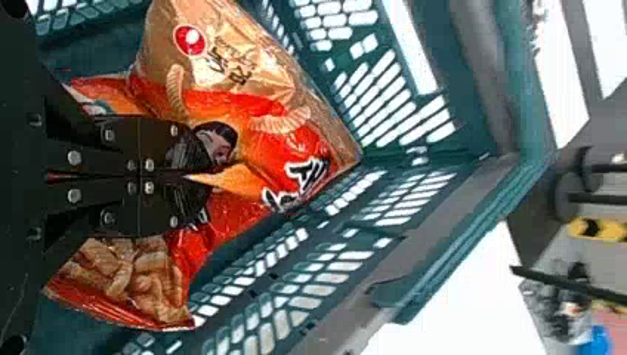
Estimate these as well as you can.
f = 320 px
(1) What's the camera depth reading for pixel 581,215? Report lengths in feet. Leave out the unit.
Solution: 6.8
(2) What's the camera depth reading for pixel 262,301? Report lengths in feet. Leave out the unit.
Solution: 0.6
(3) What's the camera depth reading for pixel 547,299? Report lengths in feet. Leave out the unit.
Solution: 6.4
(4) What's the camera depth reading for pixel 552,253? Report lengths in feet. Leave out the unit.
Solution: 6.5
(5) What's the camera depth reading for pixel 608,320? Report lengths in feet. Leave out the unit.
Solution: 8.0
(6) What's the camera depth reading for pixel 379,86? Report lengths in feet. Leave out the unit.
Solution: 0.8
